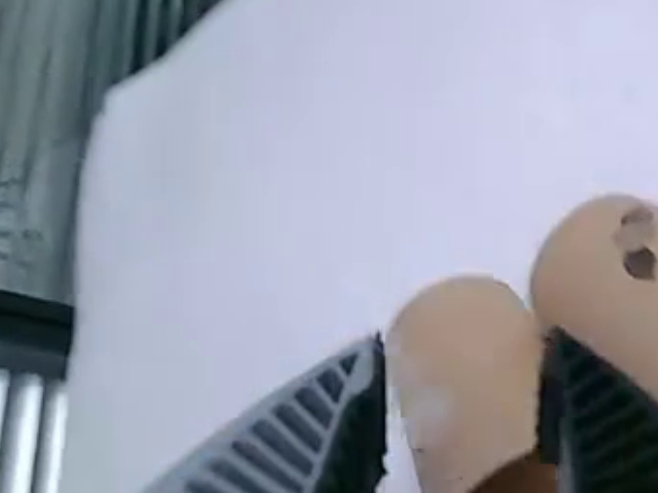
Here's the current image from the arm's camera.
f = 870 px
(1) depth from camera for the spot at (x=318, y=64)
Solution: Approx. 49.8 centimetres.
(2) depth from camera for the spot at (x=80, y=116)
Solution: Approx. 79.1 centimetres.
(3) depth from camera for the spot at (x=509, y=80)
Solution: Approx. 37.1 centimetres.
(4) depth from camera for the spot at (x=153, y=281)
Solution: Approx. 56.8 centimetres.
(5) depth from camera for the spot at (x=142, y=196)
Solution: Approx. 61.8 centimetres.
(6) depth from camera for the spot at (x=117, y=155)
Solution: Approx. 67.0 centimetres.
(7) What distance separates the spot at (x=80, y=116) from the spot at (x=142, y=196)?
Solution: Approx. 20.9 centimetres.
